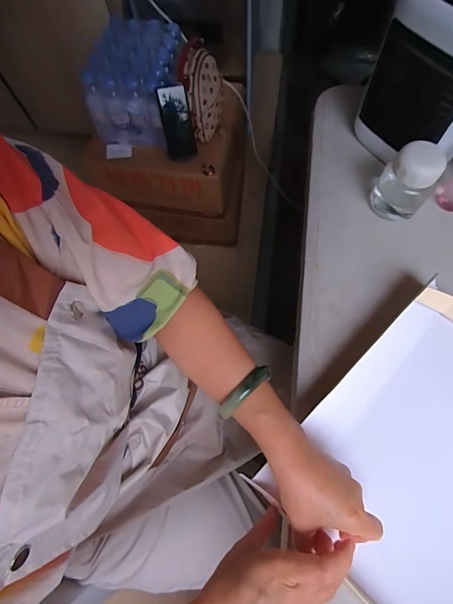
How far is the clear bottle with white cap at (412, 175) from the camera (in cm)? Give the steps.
Opposite edges: (434, 143), (380, 217)
Actual size ≈ 13.3 cm
Size in pixels = √((434 - 380)² + (217 - 143)²) = 92 px
Focal length ≈ 320 px
Distance = focal length · actual size / size in pixels = 320 · 13.3 / 92 = 46.3 cm
